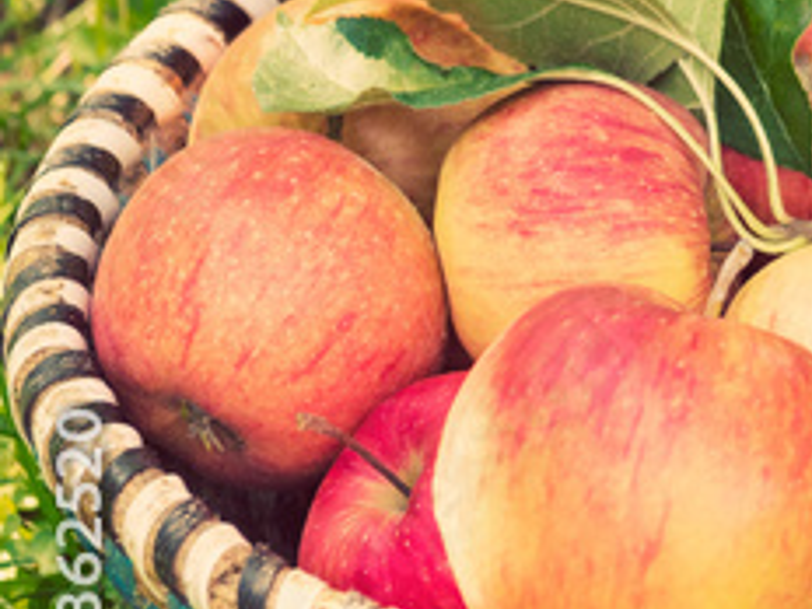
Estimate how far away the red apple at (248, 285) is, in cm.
135.1
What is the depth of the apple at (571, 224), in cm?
136.1
